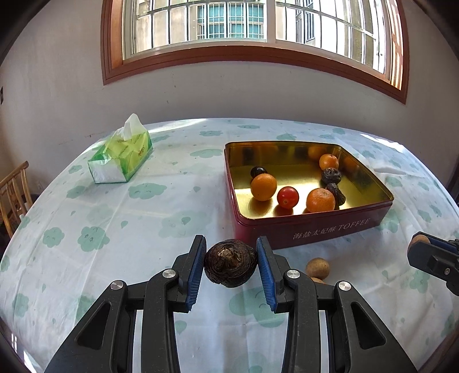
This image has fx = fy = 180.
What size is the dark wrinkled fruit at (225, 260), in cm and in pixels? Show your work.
Actual size: about 3.3 cm
Edges: (206, 253), (254, 272)
Size in the image = sqrt((254 - 206)^2 + (272 - 253)^2) = 52 px
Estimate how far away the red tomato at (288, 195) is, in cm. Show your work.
Actual size: about 3.0 cm
Edges: (288, 186), (288, 209)
Size in the image = 209 - 186 = 23 px
Depth = focal length * actual size / size in the image = 180 * 3.0 / 23 = 23.5 cm
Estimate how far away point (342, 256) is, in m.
0.168
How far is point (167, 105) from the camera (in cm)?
64.2
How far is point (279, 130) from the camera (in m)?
0.482
